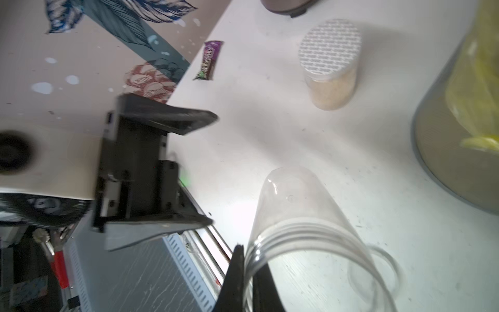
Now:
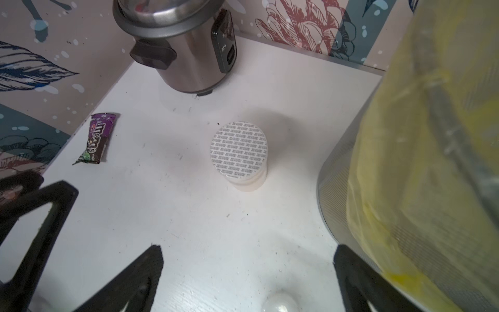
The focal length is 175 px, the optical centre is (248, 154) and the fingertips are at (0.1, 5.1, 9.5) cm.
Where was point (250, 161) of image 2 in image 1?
[338, 57]
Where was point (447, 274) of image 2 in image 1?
out of view
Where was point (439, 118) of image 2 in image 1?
out of view
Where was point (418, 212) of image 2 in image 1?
out of view
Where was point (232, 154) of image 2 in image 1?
[320, 52]
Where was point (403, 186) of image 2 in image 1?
out of view
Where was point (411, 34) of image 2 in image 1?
out of view
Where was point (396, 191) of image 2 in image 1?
out of view
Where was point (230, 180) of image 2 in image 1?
[314, 77]
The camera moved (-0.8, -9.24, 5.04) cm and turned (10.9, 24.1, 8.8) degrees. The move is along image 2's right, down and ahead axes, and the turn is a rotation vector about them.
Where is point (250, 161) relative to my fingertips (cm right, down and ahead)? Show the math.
In image 1: (338, 57)
Lens distortion: small, but non-square pixels can throw off triangulation
Depth ≈ 24.2 cm
Right of the camera = (x − centre x) × depth ÷ focal length = (250 − 248) × 24.2 ÷ 175 = 0.3 cm
Down from the camera = (y − centre y) × depth ÷ focal length = (161 − 154) × 24.2 ÷ 175 = 1.0 cm
From the fingertips = (right, down, depth) − fingertips = (0.3, 1.0, 24.2) − (0.1, 5.1, 9.5) = (0.2, -4.1, 14.7) cm
Is that point where the fingertips would close? no
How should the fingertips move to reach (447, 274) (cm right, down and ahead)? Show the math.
In image 1: out of view, so can't triangulate
Depth ≈ 10.3 cm
Right of the camera ≈ 11.7 cm
Down from the camera ≈ 6.6 cm
From the fingertips = (right, down, depth) − fingertips = (11.7, 6.6, 10.3) − (0.1, 5.1, 9.5) = (11.6, 1.5, 0.8) cm
Is that point where the fingertips would close? no
